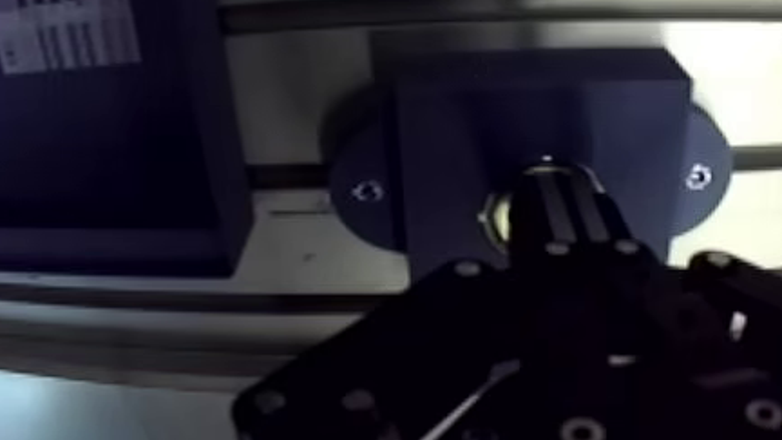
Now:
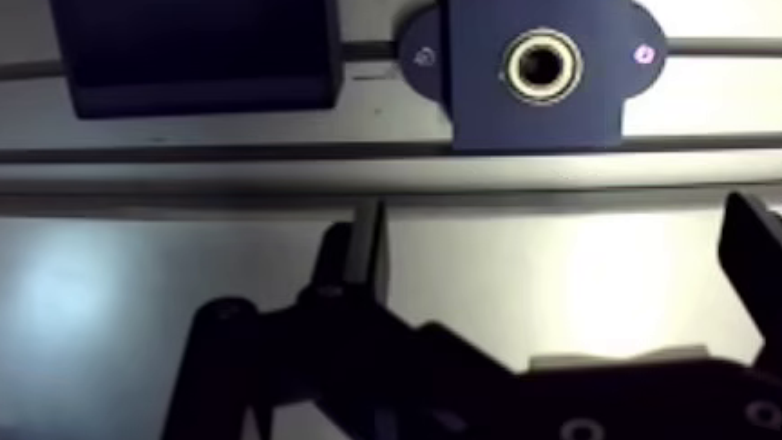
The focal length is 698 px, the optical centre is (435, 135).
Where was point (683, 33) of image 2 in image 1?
[753, 140]
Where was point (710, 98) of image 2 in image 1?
[779, 223]
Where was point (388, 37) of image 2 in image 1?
[315, 157]
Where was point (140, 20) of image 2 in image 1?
out of view
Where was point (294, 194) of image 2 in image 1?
[209, 350]
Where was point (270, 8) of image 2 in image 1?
[140, 120]
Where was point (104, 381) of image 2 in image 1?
out of view
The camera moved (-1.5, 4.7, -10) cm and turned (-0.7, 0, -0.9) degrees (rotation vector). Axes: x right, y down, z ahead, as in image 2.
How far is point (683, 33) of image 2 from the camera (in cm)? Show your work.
In image 1: (753, 140)
Lens distortion: too large to triangulate
Depth by eye ≈ 30.1 cm
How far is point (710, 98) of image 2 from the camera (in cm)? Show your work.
In image 1: (779, 223)
Lens distortion: too large to triangulate
Depth by eye ≈ 31.5 cm
